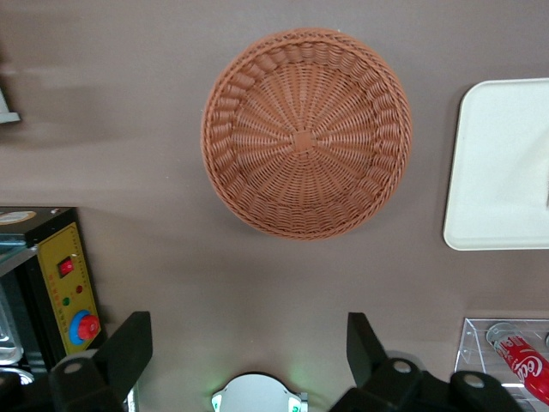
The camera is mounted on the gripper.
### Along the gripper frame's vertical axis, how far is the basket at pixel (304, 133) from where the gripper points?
110 mm up

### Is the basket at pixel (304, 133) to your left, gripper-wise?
no

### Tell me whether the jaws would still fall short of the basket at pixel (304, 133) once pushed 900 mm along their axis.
no

